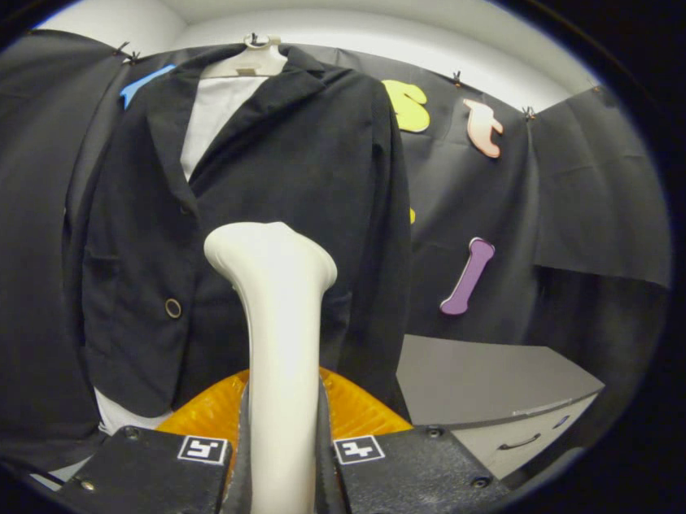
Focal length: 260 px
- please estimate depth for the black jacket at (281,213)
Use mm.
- About 261 millimeters.
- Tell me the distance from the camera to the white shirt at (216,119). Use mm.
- About 258 millimeters.
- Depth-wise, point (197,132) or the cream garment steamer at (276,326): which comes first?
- The cream garment steamer at (276,326).
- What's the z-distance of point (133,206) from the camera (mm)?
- About 226 millimeters.
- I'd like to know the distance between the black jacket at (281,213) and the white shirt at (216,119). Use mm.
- About 174 millimeters.
